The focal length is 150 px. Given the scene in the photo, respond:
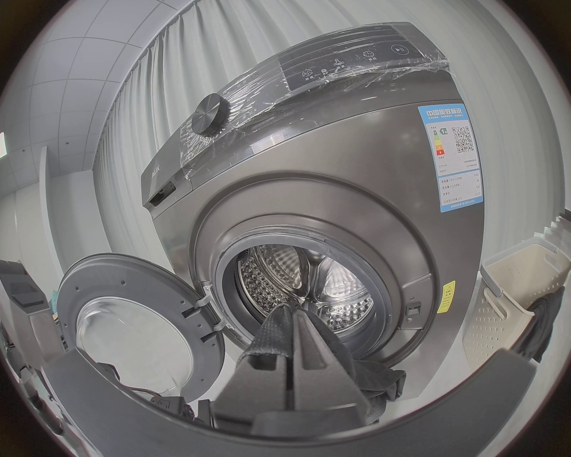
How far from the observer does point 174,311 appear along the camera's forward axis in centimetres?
25.9

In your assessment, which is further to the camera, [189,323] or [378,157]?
[189,323]

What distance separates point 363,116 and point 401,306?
0.245 metres

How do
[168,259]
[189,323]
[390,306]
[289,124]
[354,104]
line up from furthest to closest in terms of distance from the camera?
[168,259], [189,323], [390,306], [289,124], [354,104]

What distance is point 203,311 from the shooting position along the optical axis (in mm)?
298

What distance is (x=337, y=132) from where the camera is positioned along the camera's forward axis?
0.137 meters

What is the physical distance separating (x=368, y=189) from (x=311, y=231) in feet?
0.268

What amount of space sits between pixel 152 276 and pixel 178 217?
0.134 meters

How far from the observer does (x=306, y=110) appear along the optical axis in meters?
0.137

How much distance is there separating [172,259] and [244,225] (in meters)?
0.262

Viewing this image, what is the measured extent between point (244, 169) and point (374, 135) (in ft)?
0.495

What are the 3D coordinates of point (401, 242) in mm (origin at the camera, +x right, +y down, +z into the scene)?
(132, 17, 154)

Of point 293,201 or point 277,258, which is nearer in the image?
point 293,201

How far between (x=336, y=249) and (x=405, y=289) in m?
0.115

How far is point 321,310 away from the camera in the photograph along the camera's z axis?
21.71 inches

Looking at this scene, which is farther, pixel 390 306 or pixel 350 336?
pixel 350 336

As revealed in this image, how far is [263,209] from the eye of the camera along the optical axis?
0.676ft

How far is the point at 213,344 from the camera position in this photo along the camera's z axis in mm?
296

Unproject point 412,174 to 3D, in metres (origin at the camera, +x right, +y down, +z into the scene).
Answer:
(0.126, -0.054, 0.125)

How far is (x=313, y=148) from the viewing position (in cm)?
15.0

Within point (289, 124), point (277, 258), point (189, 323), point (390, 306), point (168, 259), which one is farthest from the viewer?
point (277, 258)

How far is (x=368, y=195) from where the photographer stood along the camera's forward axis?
0.493 feet

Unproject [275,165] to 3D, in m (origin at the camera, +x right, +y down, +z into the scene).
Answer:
(-0.013, -0.072, 0.170)
